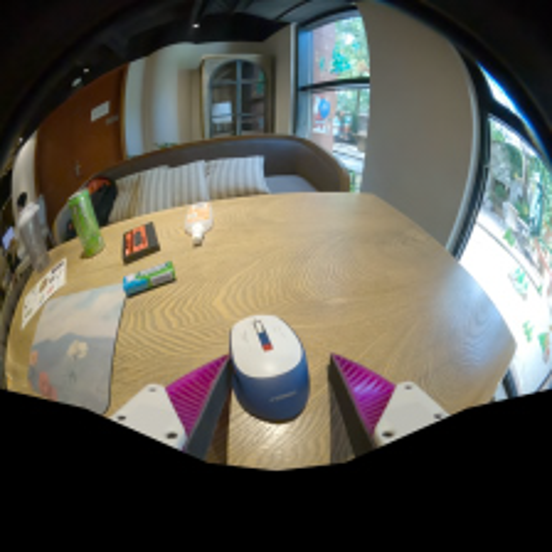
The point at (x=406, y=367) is 0.0 centimeters above the table.
